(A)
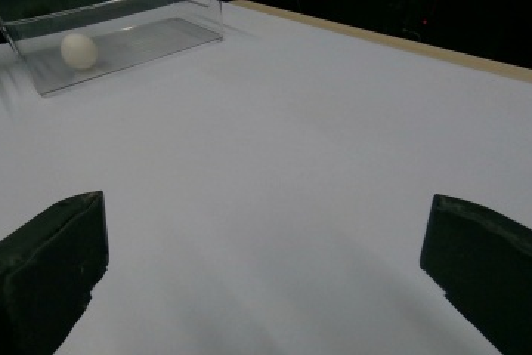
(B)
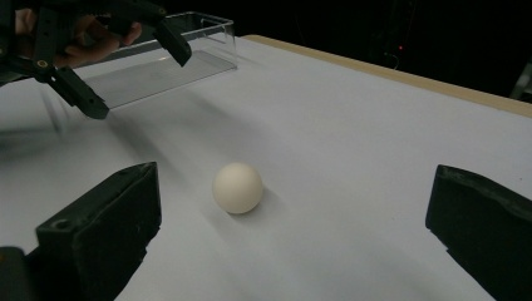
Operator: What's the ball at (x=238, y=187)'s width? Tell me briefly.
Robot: Looks like 3.9 cm.
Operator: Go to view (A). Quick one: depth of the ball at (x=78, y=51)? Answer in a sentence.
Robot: Its depth is about 35.7 cm.
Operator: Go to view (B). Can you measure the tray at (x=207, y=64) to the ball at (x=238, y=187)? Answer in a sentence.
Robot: My estimate is 35.5 cm.
